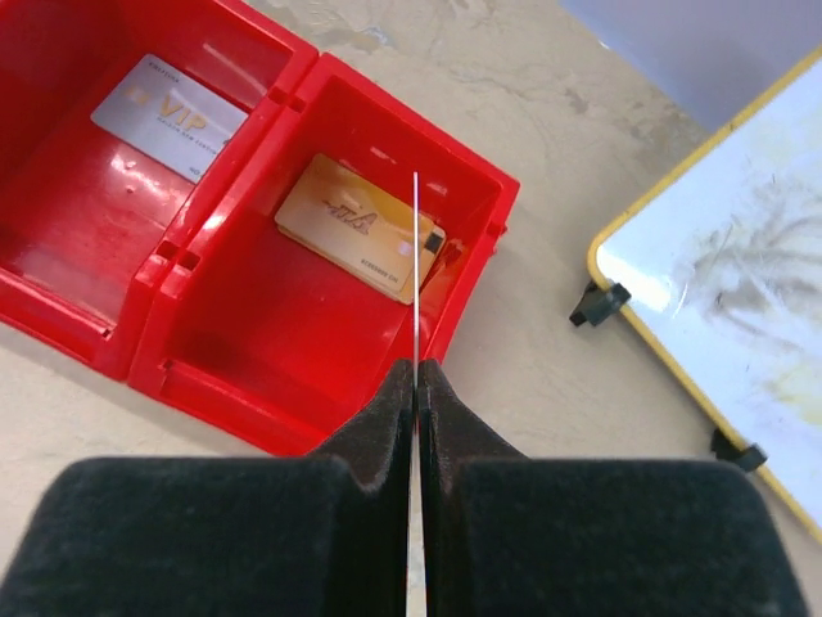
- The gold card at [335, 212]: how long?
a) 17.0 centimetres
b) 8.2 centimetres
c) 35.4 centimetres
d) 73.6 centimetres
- b
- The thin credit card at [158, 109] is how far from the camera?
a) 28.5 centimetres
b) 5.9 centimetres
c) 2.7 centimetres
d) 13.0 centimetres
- a
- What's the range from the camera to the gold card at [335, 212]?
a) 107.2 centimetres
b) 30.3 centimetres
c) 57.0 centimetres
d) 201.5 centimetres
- b
